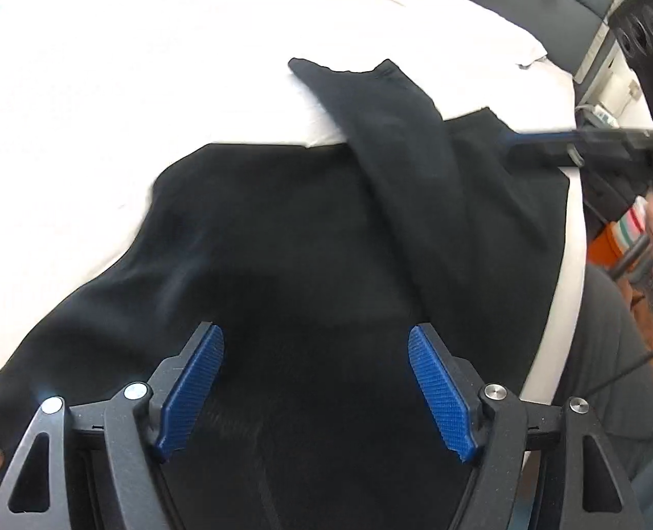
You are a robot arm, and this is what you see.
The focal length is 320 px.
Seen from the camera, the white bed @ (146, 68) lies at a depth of 39.1 centimetres.
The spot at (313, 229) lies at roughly 22.5 centimetres from the camera.
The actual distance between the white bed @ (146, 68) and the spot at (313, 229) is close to 44.8 centimetres.
